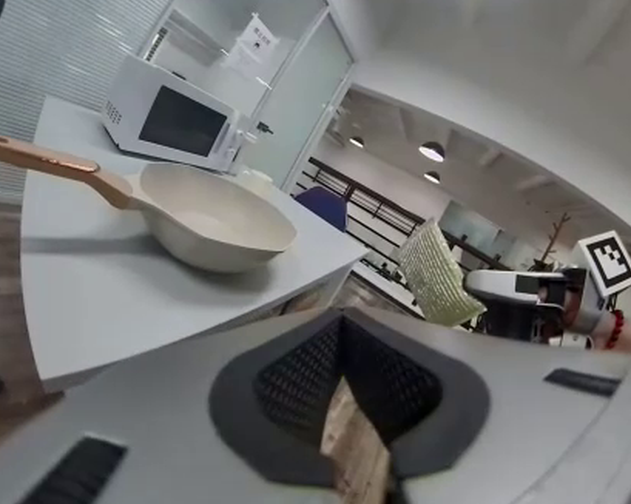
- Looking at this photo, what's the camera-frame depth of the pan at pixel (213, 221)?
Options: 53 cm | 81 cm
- 53 cm
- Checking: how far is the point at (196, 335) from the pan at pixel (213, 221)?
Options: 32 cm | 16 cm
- 32 cm
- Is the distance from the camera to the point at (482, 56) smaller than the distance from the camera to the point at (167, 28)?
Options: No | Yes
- No
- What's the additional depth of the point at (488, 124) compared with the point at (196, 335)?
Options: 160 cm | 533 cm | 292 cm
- 160 cm
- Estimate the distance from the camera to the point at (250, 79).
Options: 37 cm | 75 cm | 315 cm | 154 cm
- 154 cm
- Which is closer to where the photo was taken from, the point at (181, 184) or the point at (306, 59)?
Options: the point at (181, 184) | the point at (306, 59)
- the point at (181, 184)
